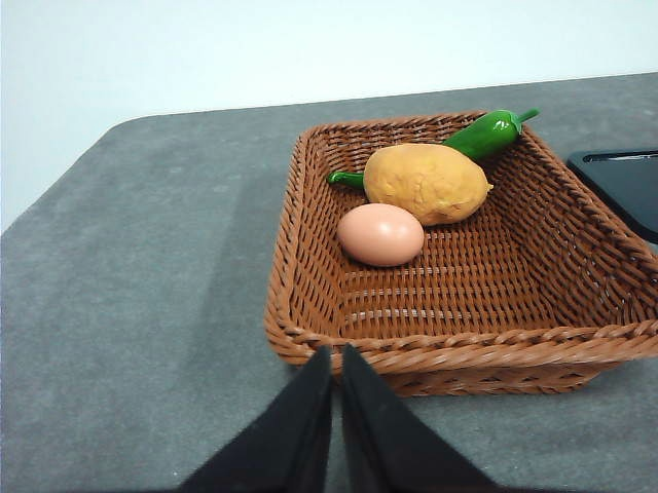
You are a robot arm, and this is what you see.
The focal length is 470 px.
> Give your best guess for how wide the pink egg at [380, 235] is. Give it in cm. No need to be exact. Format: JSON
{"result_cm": 6}
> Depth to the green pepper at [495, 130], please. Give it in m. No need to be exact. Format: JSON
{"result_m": 0.38}
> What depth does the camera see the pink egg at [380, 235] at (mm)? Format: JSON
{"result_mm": 308}
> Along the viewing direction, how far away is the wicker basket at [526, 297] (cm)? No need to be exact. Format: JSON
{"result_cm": 30}
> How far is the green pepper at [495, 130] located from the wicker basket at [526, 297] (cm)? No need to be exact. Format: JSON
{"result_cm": 15}
